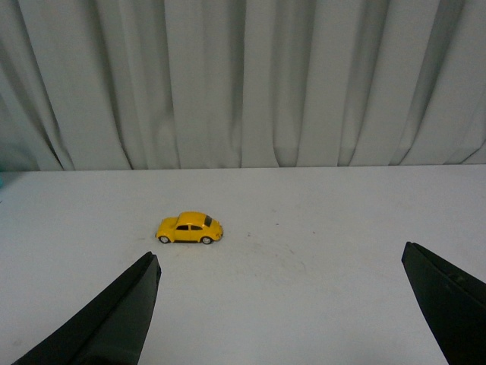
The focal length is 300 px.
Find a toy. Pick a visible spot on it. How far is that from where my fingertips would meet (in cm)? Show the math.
Where the fingertips would meet: pixel (266, 254), depth ≈ 10.0 cm
Toy: pixel (193, 226), depth ≈ 47.3 cm
Forward = object depth − fingertip depth = 47.3 − 10.0 = 37.3 cm
Right of the fingertips ≈ -8.6 cm
Down from the fingertips ≈ 4.0 cm
Total distance = √(forward² + right² + down²) = √(37.3² + (-8.6)² + 4.0²) = 38.5 cm
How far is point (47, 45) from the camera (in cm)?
52.1
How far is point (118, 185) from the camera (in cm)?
69.0
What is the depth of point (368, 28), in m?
0.533
